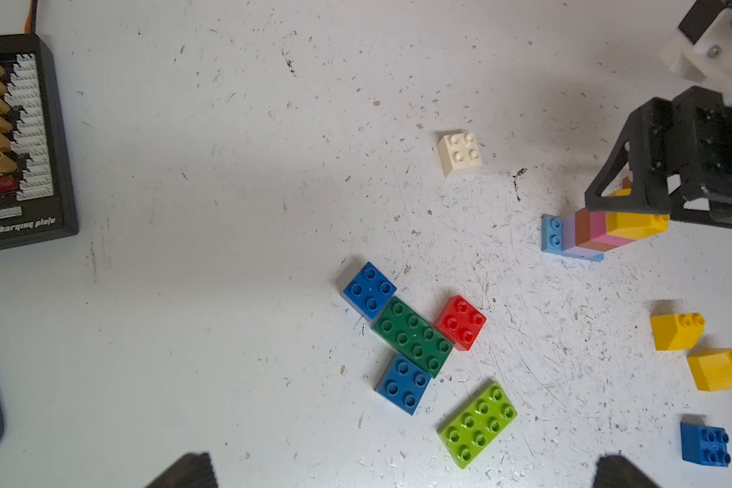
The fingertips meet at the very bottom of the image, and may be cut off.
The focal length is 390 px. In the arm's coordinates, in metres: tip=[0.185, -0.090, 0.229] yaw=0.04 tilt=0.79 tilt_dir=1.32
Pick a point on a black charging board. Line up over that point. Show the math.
Black charging board: pixel (11, 210)
Spot straight below the gripper: (324, 405)
Gap right in the picture ≈ -0.213 m
Gap up in the picture ≈ 0.122 m
Picture right, in the arm's axes = (cos(yaw), sin(yaw)) = (cos(0.04), sin(0.04)) = (0.999, 0.040)
Picture up, in the arm's axes = (-sin(yaw), cos(yaw)) = (-0.040, 0.999)
Move = gap right × picture right + gap up × picture up = -0.213 × (0.999, 0.040) + 0.122 × (-0.040, 0.999) = (-0.218, 0.113) m
Goal = tip + move = (0.185, -0.090) + (-0.218, 0.113) = (-0.033, 0.023) m
Distance to move = √((-0.218)² + 0.113²) = 0.246 m
Lined up already (within 0.02 m)? 0.246 ≥ 0.02, so no
